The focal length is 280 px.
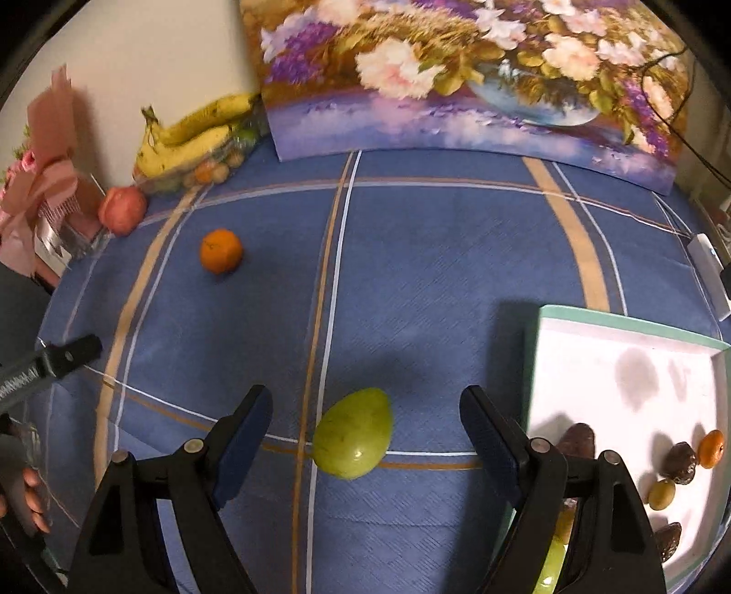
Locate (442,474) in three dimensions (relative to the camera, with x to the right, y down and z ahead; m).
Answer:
(0.045, 0.092, 0.137)

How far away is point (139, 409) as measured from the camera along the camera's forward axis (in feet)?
0.578

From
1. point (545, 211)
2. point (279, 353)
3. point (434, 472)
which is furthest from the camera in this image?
point (545, 211)

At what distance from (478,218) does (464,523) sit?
0.731ft

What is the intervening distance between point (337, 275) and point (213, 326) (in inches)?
4.25

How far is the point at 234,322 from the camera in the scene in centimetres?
19.9

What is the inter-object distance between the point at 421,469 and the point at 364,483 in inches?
1.33

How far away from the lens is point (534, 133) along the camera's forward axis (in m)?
0.225

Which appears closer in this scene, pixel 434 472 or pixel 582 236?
pixel 434 472

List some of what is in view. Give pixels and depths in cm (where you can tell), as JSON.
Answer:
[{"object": "flower painting", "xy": [480, 78]}, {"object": "green mango", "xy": [353, 433], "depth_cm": 12.6}]

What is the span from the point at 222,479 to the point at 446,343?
145mm

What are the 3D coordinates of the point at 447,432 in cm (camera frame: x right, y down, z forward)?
(4.8, 6.9, 14.8)

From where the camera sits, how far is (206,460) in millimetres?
64

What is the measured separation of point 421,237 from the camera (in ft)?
0.685

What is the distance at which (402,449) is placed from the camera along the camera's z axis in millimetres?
147

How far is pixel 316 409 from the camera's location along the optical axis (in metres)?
0.164

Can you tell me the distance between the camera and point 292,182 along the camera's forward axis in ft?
0.880

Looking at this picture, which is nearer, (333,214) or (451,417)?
(451,417)
